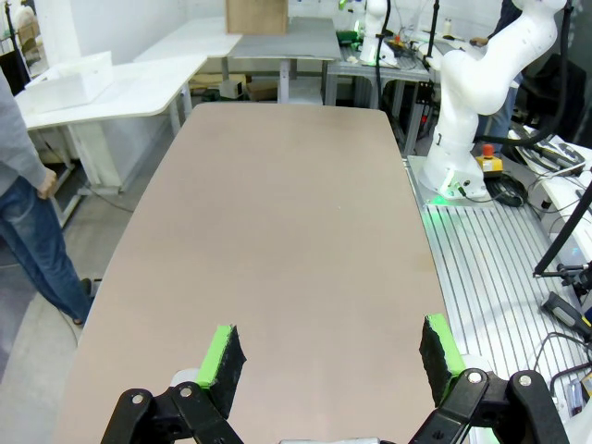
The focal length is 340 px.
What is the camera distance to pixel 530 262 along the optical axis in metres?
0.756

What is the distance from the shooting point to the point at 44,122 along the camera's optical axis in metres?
1.003

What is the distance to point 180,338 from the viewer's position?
1.540 feet

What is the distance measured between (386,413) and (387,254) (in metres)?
0.285

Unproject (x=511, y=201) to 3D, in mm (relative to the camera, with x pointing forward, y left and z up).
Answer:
(912, -677, 87)

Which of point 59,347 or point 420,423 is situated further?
point 59,347

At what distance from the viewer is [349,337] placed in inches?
18.95

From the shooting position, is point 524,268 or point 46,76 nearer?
point 524,268

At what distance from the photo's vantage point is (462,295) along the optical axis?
2.278ft

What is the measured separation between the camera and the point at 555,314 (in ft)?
2.011

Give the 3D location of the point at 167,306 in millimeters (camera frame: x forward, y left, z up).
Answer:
(506, 207, -125)

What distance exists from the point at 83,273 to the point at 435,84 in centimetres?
231.5

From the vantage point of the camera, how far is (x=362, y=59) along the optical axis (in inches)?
70.51

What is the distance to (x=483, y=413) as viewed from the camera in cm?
8.3

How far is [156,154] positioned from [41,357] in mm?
1677

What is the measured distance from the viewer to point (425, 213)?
0.876 metres

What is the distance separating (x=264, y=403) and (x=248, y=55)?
1.729 meters

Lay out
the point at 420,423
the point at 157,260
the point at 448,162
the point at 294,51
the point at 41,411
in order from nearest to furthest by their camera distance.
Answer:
the point at 420,423 → the point at 157,260 → the point at 448,162 → the point at 41,411 → the point at 294,51

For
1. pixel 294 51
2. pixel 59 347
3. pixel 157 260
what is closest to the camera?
pixel 157 260

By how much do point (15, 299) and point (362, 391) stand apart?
6.645ft

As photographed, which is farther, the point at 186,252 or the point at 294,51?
the point at 294,51

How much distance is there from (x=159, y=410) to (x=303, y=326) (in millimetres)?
420

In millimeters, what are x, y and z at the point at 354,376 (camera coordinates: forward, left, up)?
(437, -81, -208)
